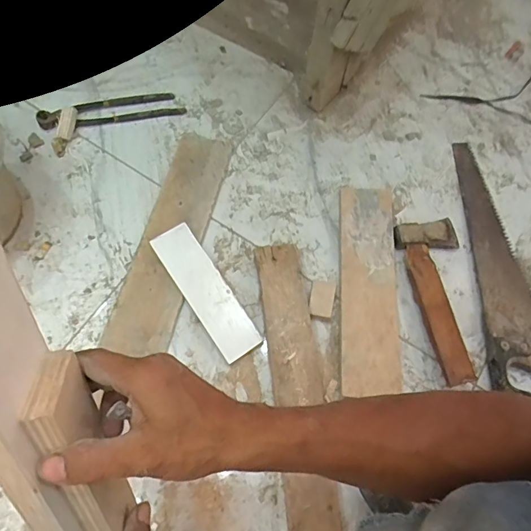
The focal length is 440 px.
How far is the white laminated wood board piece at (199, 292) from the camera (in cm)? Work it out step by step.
Edge pixels: (166, 231), (247, 353)
True span ≈ 20.8 cm
Span in the image = √((247 - 166)² + (353 - 231)²) = 146 px
Depth = focal length × true span / span in the image = 440 × 20.8 / 146 = 62.7 cm
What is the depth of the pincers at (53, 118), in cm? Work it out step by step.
Edge pixels: (35, 118), (174, 99)
True span ≈ 23.9 cm
Span in the image = √((174 - 35)² + (118 - 99)²) = 140 px
Depth = focal length × true span / span in the image = 440 × 23.9 / 140 = 75.1 cm
